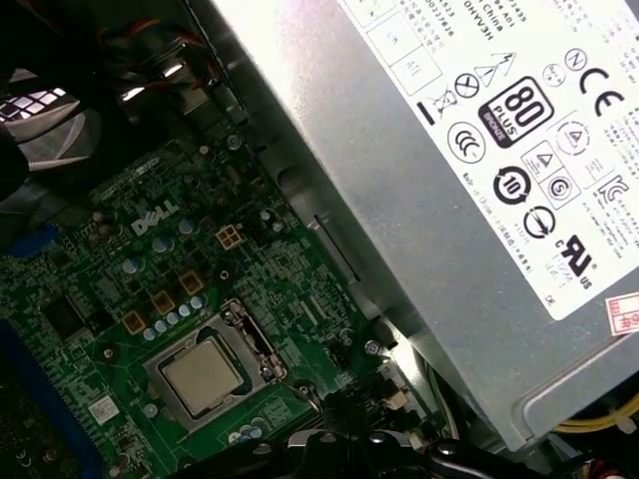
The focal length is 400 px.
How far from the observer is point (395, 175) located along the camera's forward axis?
7.1cm

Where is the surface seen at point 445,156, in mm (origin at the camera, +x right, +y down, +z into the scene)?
(23, -16, 71)

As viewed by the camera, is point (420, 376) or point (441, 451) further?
point (420, 376)

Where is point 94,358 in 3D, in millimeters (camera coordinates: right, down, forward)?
(-122, 62, 211)

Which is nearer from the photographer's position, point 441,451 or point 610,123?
point 610,123

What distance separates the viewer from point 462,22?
0.070 metres

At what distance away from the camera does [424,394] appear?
0.222 metres

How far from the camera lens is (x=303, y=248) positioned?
0.699 feet

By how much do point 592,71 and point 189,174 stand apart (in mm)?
183

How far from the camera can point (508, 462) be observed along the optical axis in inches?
3.61

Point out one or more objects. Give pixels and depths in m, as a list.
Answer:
- cpu (202,375): 0.207 m
- silver power supply (439,191): 0.071 m
- green motherboard (275,284): 0.213 m

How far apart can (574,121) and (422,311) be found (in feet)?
0.145

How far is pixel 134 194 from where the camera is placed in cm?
21.1

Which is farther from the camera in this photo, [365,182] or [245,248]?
[245,248]

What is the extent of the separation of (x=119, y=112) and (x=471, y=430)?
0.236 m

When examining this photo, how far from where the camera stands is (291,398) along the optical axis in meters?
0.214

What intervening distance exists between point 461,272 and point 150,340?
18.8 centimetres

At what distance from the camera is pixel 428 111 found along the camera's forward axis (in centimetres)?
7.0
